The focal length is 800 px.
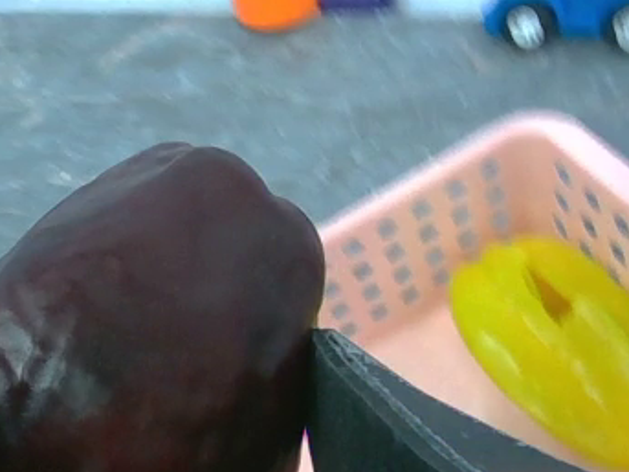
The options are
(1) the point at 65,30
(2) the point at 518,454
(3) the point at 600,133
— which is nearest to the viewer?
(2) the point at 518,454

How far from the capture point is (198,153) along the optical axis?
0.147 meters

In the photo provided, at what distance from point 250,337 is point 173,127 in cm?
38.5

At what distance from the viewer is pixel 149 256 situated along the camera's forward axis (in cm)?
12.4

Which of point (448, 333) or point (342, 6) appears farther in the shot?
point (342, 6)

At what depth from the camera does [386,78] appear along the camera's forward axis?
1.548ft

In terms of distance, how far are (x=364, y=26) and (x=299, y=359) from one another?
393mm

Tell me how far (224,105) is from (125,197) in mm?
370

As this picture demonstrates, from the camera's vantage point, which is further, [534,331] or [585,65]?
[585,65]

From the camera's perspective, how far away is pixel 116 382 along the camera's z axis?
11.3cm

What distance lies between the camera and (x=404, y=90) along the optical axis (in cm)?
46.2

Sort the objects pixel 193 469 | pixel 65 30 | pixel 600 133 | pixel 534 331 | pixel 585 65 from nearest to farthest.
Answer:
1. pixel 193 469
2. pixel 534 331
3. pixel 600 133
4. pixel 585 65
5. pixel 65 30

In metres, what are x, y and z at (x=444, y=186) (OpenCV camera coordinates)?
(0.047, -0.019, 0.321)

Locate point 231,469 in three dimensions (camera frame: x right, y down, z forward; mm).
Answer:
(-13, 36, 124)

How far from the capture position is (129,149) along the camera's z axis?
1.621 ft

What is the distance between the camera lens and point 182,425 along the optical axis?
11.8 centimetres

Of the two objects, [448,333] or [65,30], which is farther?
[65,30]

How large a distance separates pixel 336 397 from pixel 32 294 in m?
0.050

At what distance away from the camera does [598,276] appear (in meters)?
0.316

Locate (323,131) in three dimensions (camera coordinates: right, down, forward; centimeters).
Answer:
(0.3, -5.9, 46.0)

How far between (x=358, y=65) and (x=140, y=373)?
39.1cm

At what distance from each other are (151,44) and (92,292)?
1.533ft

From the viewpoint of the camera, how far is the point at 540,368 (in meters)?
0.301
